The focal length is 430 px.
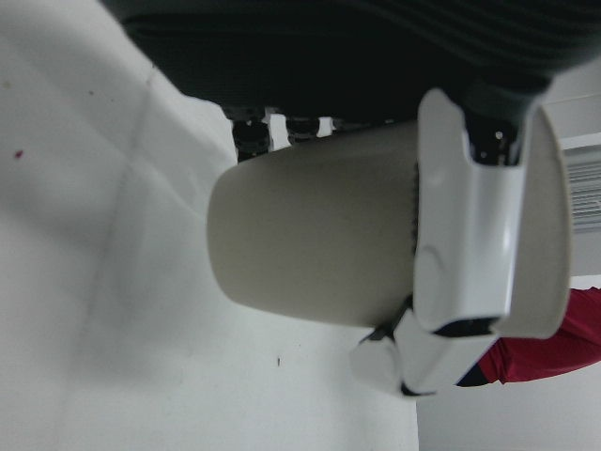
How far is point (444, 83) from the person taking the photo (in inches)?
3.10

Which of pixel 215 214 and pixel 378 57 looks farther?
pixel 215 214

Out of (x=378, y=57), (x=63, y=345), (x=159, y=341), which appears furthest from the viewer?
(x=159, y=341)

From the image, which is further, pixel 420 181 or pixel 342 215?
pixel 342 215

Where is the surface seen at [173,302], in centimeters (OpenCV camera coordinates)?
(-7.2, 4.4, 24.2)

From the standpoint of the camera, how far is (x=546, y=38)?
6.2 cm

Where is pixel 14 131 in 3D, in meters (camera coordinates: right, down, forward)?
(-0.103, -0.033, 0.154)

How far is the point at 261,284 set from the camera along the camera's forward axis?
0.429ft

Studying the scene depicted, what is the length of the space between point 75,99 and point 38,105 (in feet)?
0.071

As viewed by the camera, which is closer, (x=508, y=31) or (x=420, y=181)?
(x=508, y=31)

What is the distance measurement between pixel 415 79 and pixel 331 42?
0.84 inches

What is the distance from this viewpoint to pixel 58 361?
165 millimetres

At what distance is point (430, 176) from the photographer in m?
0.084

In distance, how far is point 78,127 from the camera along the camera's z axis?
183 mm

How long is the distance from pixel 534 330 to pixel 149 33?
10.1cm

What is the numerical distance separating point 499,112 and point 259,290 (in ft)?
0.280

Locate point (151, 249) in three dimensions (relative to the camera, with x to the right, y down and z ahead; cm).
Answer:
(-7.9, 1.4, 22.7)

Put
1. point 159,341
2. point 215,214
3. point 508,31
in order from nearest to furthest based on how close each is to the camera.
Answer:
point 508,31
point 215,214
point 159,341

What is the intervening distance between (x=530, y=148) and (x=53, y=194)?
164 millimetres

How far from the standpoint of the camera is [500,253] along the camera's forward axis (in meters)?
0.080

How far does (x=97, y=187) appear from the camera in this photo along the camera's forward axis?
0.192 m

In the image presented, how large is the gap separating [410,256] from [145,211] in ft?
0.532

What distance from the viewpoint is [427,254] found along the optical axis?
8.7cm
